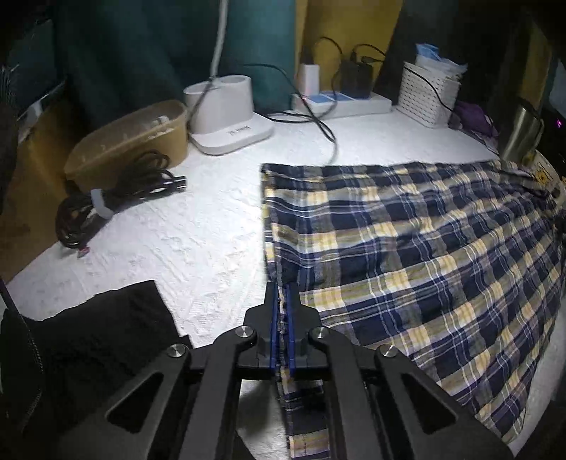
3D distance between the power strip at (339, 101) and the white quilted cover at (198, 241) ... 29.8 cm
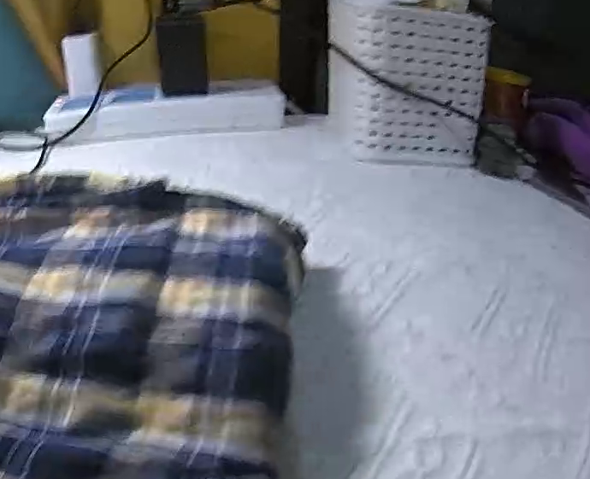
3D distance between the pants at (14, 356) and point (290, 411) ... 9.5 cm
